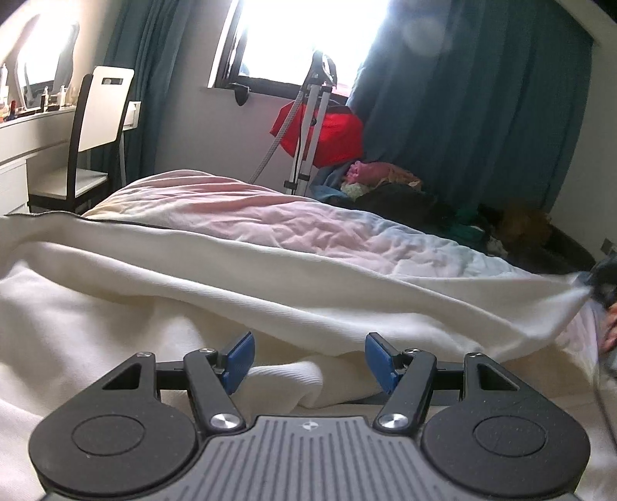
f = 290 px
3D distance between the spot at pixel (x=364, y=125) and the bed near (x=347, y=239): 113 centimetres.
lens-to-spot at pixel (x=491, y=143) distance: 136 centimetres.
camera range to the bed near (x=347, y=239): 47 centimetres.
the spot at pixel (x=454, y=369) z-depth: 9 centimetres.
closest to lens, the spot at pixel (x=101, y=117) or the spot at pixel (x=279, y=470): The spot at pixel (x=279, y=470).
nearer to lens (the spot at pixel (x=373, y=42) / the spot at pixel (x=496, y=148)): The spot at pixel (x=373, y=42).
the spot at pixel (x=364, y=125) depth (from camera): 135 centimetres.
